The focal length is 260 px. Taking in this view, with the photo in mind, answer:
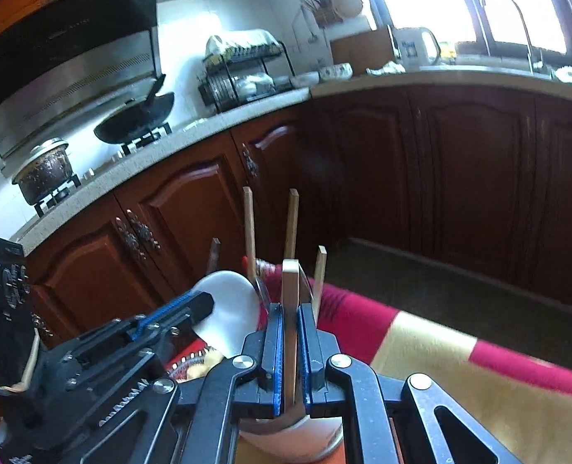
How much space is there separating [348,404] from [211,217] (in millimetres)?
769

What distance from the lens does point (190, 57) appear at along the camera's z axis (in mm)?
1056

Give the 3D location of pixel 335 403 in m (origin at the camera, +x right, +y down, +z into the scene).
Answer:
(0.015, 0.052, 0.064)

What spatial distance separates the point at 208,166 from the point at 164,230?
0.231 meters

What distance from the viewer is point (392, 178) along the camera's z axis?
88.3 cm

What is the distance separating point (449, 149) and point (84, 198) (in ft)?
3.414

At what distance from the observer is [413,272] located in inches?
38.21

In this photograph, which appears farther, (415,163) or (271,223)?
(271,223)

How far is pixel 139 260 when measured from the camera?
64.3cm

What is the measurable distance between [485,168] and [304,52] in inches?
51.82

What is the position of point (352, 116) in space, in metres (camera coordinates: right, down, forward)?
(0.241, -0.426, 0.856)

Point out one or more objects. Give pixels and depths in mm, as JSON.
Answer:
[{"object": "pale wooden chopstick", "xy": [290, 317], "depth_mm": 113}, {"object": "spoon", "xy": [228, 313], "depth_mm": 175}, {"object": "holder", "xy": [294, 441], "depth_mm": 145}]

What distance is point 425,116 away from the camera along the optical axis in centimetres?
65.8

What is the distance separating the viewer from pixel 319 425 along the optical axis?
0.150 meters

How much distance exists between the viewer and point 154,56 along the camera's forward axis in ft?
2.814

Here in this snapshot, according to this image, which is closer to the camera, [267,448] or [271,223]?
[267,448]

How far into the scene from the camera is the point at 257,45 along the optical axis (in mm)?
1070

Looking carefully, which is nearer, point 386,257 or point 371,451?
point 371,451
